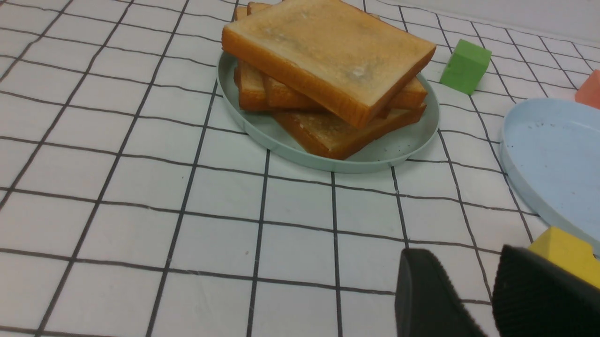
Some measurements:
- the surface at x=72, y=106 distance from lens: 28.8 centimeters
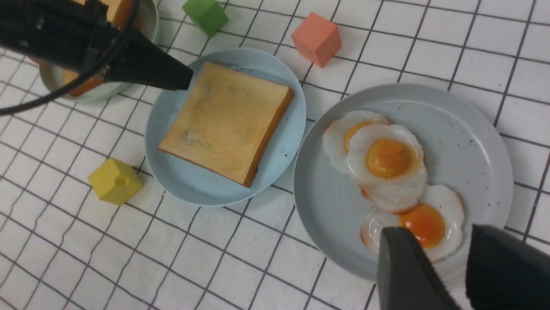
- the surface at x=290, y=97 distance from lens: 41.4 centimeters
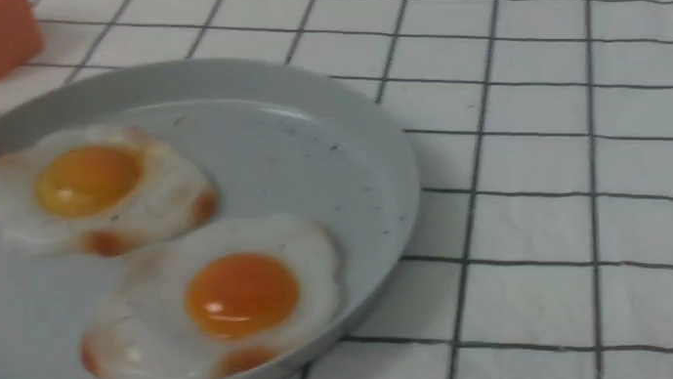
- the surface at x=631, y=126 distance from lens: 37.2 centimeters
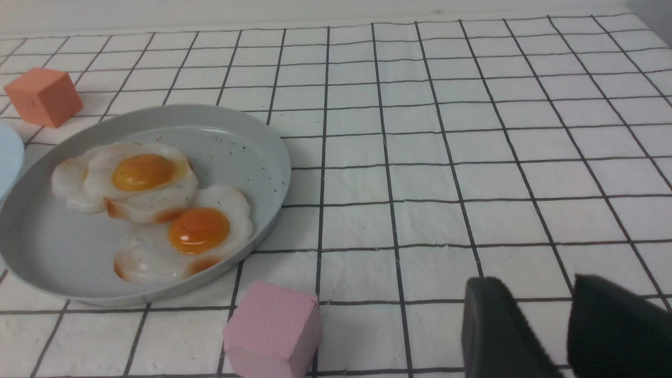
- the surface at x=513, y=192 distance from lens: 32.5 centimeters
